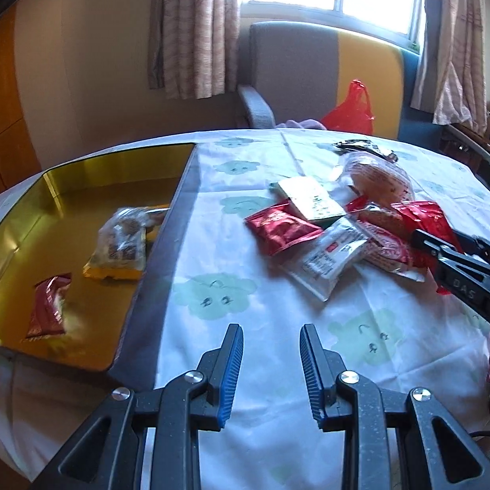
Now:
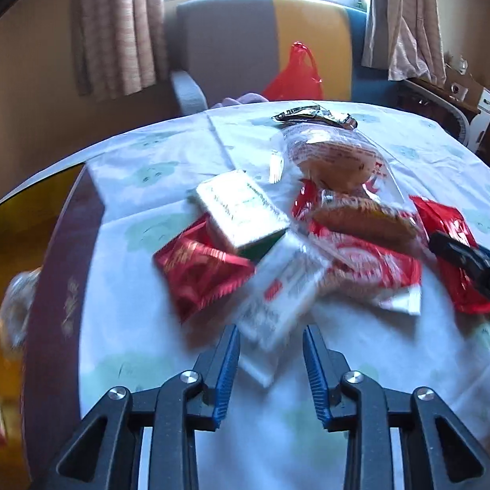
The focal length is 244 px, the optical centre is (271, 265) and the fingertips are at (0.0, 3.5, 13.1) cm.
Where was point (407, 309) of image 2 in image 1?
[416, 279]
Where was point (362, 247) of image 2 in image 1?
[389, 236]
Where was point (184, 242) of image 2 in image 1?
[275, 211]
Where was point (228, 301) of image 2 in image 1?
[300, 250]
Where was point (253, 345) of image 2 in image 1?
[317, 276]
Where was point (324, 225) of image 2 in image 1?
[365, 220]
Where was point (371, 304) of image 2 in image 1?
[392, 272]
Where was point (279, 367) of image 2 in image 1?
[331, 294]
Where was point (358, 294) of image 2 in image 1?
[384, 265]
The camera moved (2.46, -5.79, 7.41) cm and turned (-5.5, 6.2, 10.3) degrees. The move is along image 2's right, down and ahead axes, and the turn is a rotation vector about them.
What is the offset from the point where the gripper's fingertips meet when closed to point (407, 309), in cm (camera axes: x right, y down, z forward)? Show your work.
Match in image 1: (416, 279)
Lens distortion: too large to triangulate
Depth by eye ≈ 14.0 cm
Right of the camera ≈ 8.9 cm
Down from the camera ≈ 2.9 cm
Offset = (right, down, depth) − fingertips = (8.9, 2.9, 14.0) − (0.0, 3.5, 13.1) = (8.9, -0.6, 0.9) cm
Between the fingers? no
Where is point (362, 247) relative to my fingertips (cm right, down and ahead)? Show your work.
Match in image 1: (389, 236)
Lens distortion: too large to triangulate
Depth by eye ≈ 16.0 cm
Right of the camera ≈ 6.3 cm
Down from the camera ≈ -1.2 cm
Offset = (right, down, depth) − fingertips = (6.3, -1.2, 16.0) − (0.0, 3.5, 13.1) = (6.3, -4.7, 2.9) cm
Between the fingers? no
